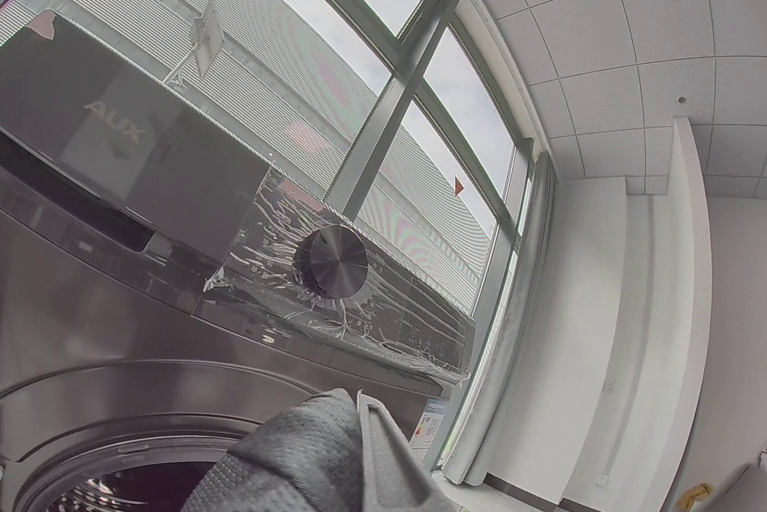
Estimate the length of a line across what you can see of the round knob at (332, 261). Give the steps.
Physical size ≈ 5.8 cm
Opposite edges: (317, 230), (350, 296)
Size in the image = √((350 - 317)² + (296 - 230)²) = 74 px
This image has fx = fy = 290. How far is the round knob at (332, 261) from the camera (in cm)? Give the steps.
Distance from the camera = focal length × physical size / size in the image = 290 × 5.8 / 74 = 22.7 cm
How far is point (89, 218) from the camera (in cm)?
13.5
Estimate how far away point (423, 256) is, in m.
1.608
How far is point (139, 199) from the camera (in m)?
0.145
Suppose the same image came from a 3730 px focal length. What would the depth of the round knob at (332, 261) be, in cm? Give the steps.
Distance from the camera = focal length × physical size / size in the image = 3730 × 5.8 / 74 = 292.4 cm
